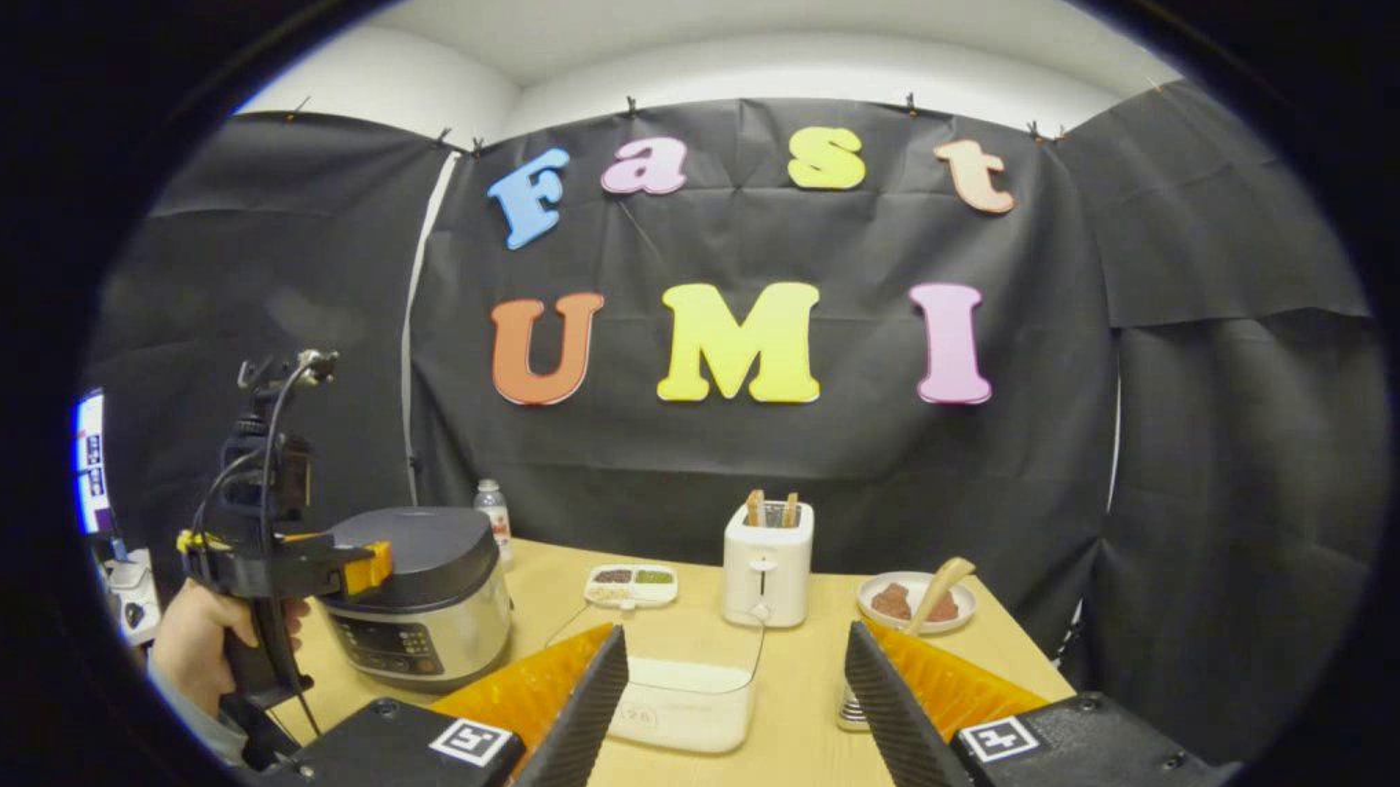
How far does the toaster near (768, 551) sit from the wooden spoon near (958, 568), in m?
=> 0.266 metres or so.
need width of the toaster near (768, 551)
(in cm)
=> About 12.3 centimetres.
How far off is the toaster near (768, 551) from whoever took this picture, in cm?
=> 59.9 centimetres from the camera.
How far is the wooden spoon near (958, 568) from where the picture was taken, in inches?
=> Estimated at 16.4 inches.
